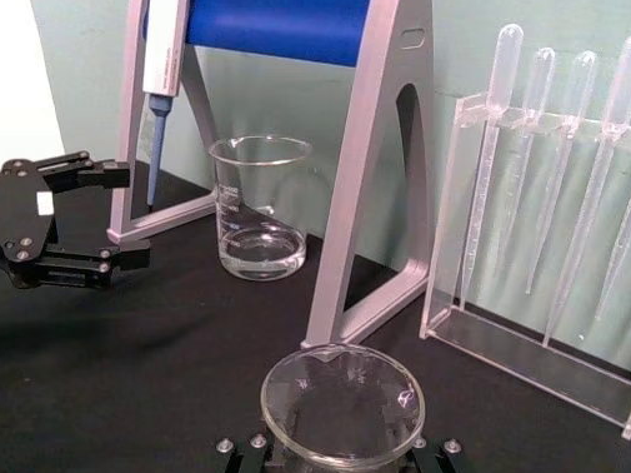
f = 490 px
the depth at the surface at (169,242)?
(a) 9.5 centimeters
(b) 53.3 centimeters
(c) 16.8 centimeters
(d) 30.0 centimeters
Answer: (b) 53.3 centimeters
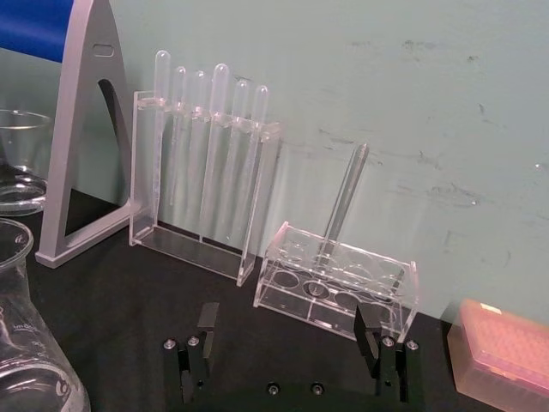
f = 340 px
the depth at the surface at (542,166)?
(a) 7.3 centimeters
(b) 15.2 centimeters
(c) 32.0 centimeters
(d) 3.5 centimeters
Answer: (c) 32.0 centimeters
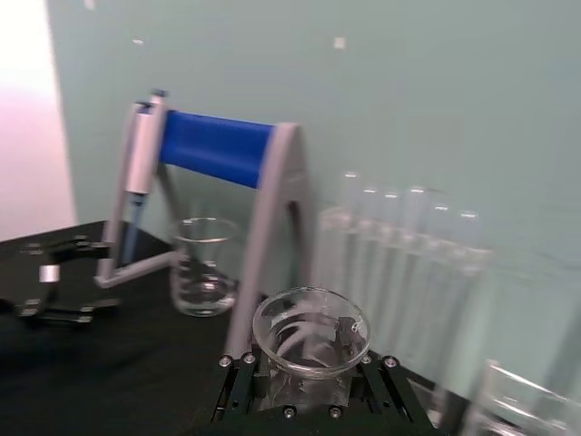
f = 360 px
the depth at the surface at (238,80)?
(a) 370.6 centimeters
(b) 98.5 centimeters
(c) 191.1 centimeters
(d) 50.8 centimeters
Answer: (d) 50.8 centimeters
